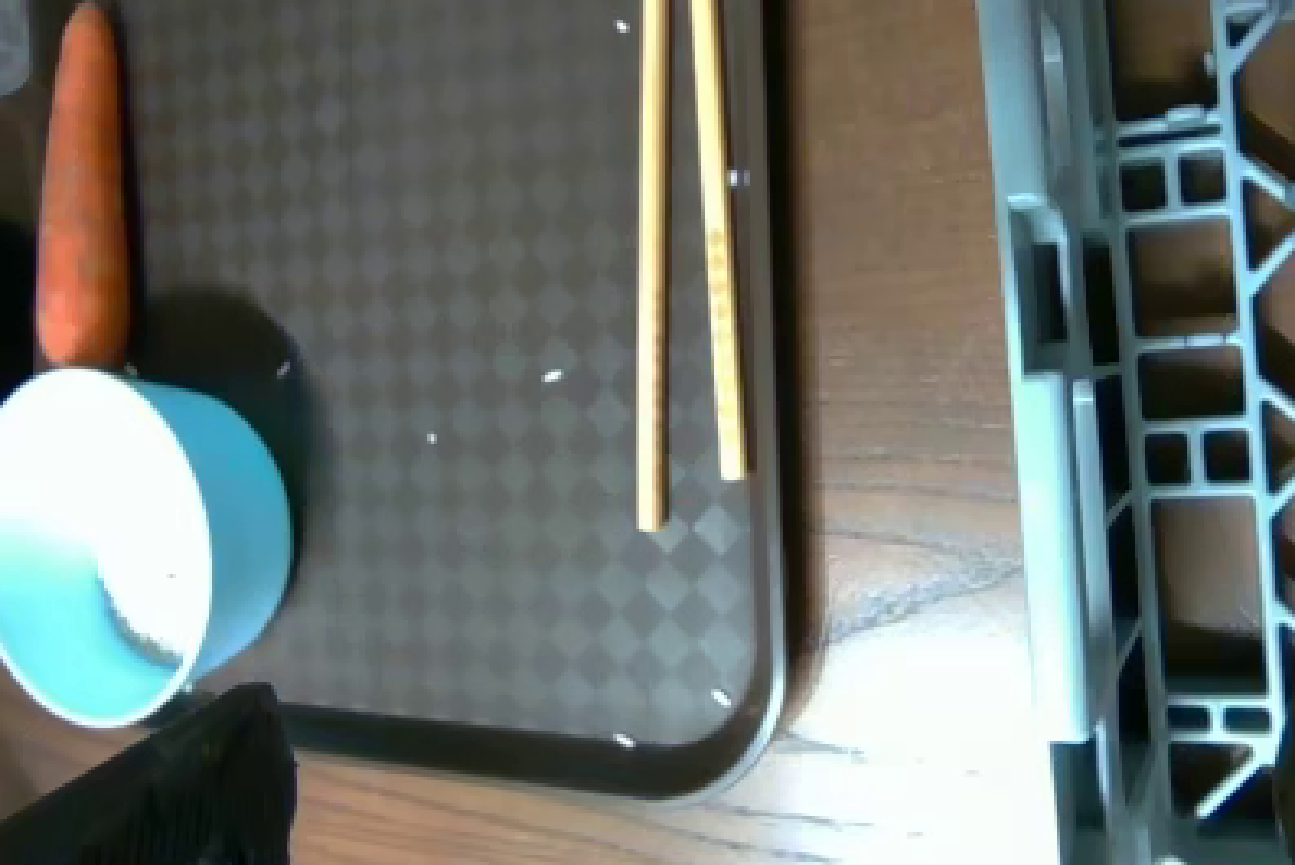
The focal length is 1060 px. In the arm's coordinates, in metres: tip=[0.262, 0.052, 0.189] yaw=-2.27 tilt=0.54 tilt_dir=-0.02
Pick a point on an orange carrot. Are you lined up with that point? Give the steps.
Orange carrot: pixel (79, 275)
Where the gripper would land: (1064, 504)
Error right in the picture ≈ -0.345 m
Error up in the picture ≈ 0.068 m
Picture right, in the arm's axes = (cos(yaw), sin(yaw)) = (cos(-2.27), sin(-2.27)) = (-0.644, -0.765)
Picture up, in the arm's axes = (-sin(yaw), cos(yaw)) = (0.765, -0.644)
Move = error right × picture right + error up × picture up = -0.345 × (-0.644, -0.765) + 0.068 × (0.765, -0.644) = (0.274, 0.220) m
New position = tip + move = (0.262, 0.052) + (0.274, 0.220) = (0.536, 0.272) m
Distance to move = √(0.274² + 0.220²) = 0.351 m
Lined up (within 0.02 m)? 0.351 ≥ 0.02, so no
